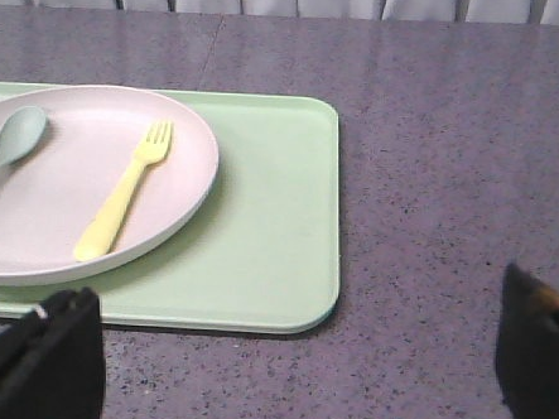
* **nearer to end effector the yellow fork seen at [95, 242] vs the pale green spoon seen at [23, 130]:** The yellow fork.
* **the plate seen at [42, 205] left/right of gripper:** Left.
* **fingertip plane to the plate seen at [42, 205]:** 0.311 meters.
